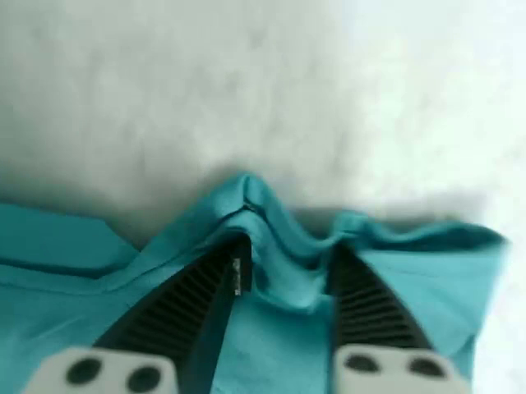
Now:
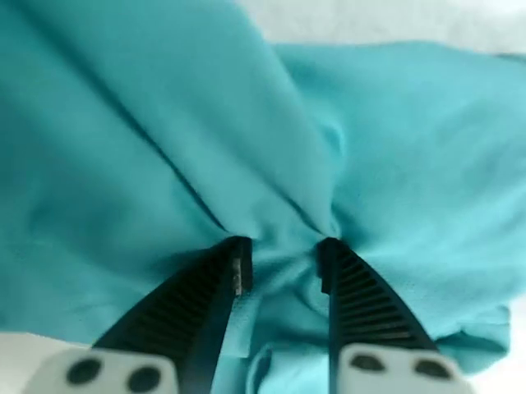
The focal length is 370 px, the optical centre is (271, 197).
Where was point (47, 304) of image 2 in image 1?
out of view
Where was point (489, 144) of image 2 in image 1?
out of view
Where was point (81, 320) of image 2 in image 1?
out of view
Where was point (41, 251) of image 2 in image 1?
out of view
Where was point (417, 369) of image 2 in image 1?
on the gripper
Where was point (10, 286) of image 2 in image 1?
out of view
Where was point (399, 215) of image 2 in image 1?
out of view
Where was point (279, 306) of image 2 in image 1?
out of view
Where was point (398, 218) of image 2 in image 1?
out of view
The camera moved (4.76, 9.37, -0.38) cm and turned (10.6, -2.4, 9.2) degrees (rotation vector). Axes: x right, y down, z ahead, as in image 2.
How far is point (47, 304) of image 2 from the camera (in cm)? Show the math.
In image 1: out of view, so can't triangulate
Depth by eye ≈ 13.4 cm
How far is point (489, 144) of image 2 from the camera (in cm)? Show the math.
In image 1: out of view, so can't triangulate
Depth by eye ≈ 11.6 cm
